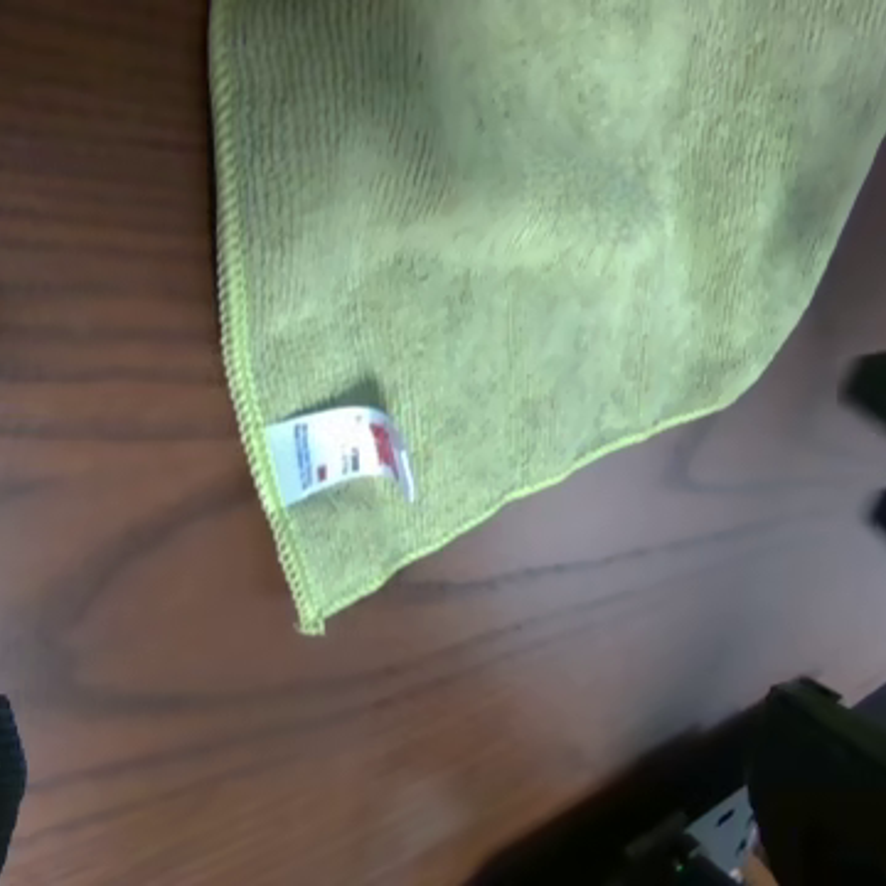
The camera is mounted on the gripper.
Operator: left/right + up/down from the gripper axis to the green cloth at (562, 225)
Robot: right 53 mm, up 30 mm
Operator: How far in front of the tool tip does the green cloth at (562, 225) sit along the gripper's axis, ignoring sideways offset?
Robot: 152 mm
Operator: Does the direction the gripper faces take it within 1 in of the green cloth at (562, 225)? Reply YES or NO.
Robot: NO
